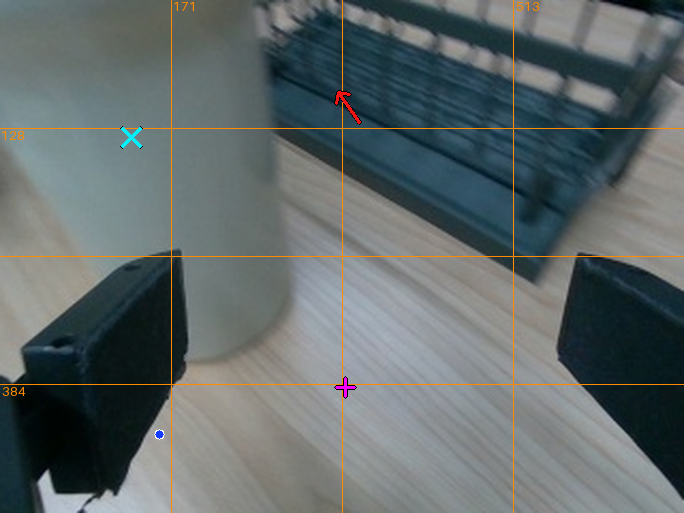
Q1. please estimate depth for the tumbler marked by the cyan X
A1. About 11.2 cm from the camera.

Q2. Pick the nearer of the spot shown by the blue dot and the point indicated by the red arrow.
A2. The spot shown by the blue dot is closest.

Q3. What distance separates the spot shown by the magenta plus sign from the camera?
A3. Close to 18.7 cm.

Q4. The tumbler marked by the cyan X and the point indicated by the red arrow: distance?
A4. ~19.2 cm

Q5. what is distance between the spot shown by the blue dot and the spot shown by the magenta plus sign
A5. About 7.4 cm apart.

